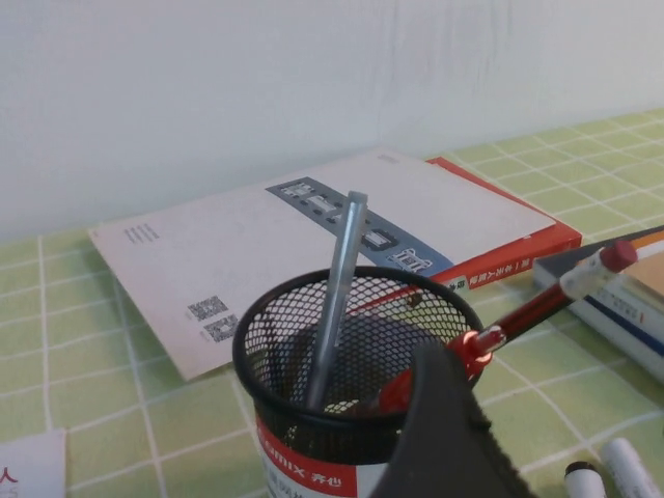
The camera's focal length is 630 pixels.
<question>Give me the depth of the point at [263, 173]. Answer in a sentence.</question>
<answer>The depth is 23.1 inches.</answer>
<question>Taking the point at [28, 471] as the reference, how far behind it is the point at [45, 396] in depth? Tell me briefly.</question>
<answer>1.9 inches, approximately.</answer>
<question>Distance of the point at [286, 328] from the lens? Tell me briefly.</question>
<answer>Looks like 10.2 inches.</answer>
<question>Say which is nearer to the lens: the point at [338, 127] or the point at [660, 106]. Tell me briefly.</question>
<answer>The point at [338, 127], I think.</answer>
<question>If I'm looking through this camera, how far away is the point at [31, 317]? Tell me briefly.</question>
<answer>About 16.5 inches from the camera.</answer>
